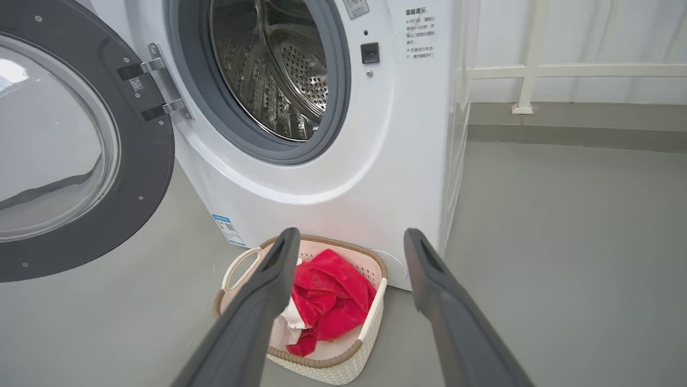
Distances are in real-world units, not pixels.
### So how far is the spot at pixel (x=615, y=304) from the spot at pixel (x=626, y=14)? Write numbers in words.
One hundred two centimetres.

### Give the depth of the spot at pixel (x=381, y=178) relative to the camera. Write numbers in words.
Forty-one centimetres.

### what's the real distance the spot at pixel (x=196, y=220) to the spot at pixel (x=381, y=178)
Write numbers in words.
Eighty-six centimetres.

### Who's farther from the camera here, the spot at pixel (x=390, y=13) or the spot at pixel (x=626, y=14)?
The spot at pixel (x=626, y=14).

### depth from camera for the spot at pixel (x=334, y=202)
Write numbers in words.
Forty-nine centimetres.

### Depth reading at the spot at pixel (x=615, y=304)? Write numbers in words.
Forty-nine centimetres.

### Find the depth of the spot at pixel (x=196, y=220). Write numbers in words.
One hundred centimetres.

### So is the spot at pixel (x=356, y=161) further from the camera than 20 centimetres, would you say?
Yes.

